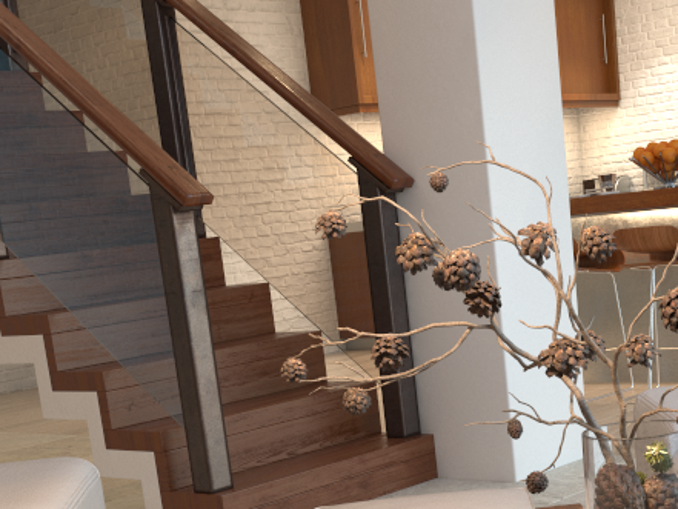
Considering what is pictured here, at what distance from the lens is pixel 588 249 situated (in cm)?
137

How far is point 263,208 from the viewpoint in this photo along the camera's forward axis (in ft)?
16.9

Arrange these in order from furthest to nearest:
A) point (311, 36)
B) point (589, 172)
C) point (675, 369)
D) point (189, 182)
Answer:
1. point (589, 172)
2. point (311, 36)
3. point (675, 369)
4. point (189, 182)

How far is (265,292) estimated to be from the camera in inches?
206

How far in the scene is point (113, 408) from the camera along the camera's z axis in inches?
172

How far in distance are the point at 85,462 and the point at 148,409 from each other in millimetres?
1811

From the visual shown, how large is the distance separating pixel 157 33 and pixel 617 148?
24.5 ft

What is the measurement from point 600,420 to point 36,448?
2850 mm

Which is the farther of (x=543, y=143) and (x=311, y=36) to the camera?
(x=311, y=36)

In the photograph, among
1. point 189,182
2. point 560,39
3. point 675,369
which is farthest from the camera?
point 560,39

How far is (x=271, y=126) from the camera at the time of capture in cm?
507

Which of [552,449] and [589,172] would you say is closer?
[552,449]

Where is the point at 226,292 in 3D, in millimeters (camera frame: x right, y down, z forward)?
(-415, 148, 5086)

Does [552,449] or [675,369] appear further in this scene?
[675,369]

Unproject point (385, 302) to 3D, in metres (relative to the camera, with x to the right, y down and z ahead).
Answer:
(0.16, 0.17, 4.71)

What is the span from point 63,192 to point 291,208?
0.91 m

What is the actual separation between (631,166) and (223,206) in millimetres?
7427

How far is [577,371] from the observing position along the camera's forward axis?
142 cm

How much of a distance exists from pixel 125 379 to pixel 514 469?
1328 mm

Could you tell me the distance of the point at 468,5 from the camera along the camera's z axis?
448 cm

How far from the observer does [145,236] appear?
420cm

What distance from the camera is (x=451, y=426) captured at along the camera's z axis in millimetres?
4673
